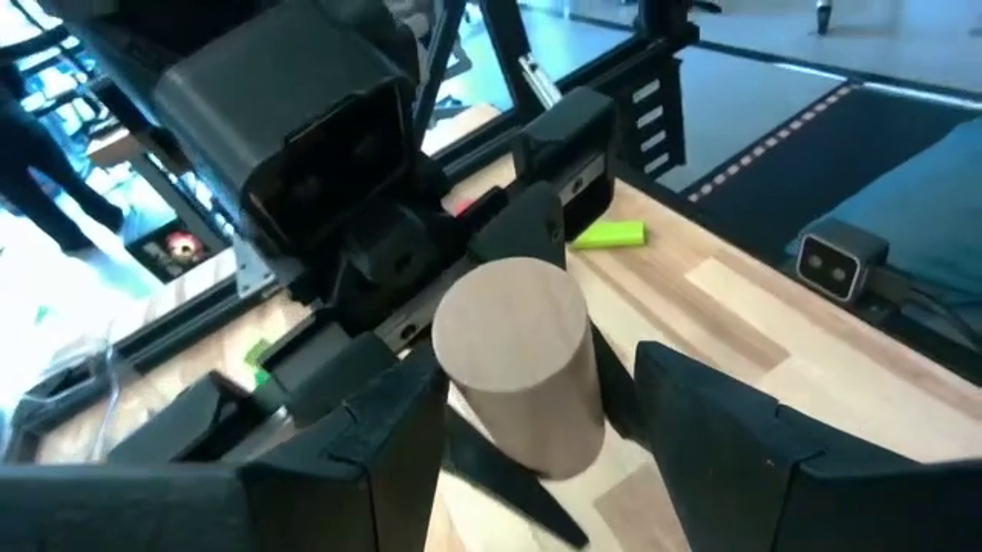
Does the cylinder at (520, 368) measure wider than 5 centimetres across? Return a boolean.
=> false
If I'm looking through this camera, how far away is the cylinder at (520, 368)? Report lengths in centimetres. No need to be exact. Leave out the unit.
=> 9
